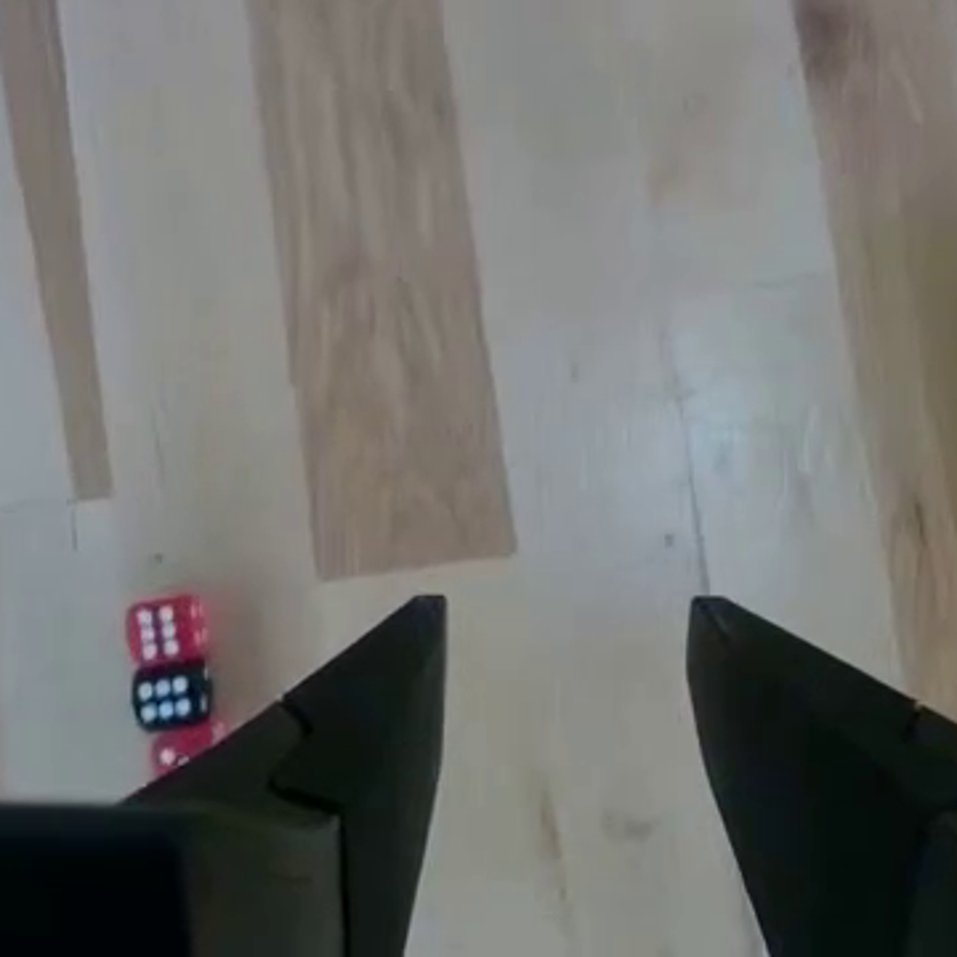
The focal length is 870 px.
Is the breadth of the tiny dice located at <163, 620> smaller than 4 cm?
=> yes
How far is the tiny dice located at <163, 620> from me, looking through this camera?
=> Depth: 184 mm.
